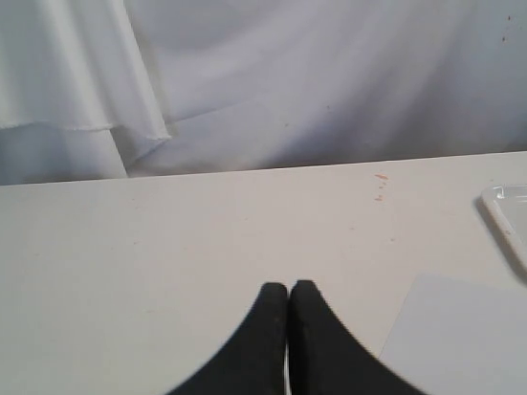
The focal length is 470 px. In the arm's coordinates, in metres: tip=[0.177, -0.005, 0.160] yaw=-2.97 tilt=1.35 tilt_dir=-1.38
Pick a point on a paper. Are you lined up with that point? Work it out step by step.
Paper: at (502, 356)
Spot straight below the gripper: below the image
Error right in the image ≈ 0.146 m
Error up in the image ≈ 0.155 m
Image right, in the arm's axes = (cos(yaw), sin(yaw)) = (cos(-2.97), sin(-2.97)) = (-0.985, -0.171)
Image up, in the arm's axes = (-sin(yaw), cos(yaw)) = (0.171, -0.985)
Move = error right × image right + error up × image up = 0.146 × (-0.985, -0.171) + 0.155 × (0.171, -0.985) = (-0.117, -0.178) m
Target = tip + move = (0.177, -0.005) + (-0.117, -0.178) = (0.060, -0.183) m
Length of the move = √((-0.117)² + (-0.178)²) = 0.213 m
Lined up (within 0.02 m)? 0.213 ≥ 0.02, so no
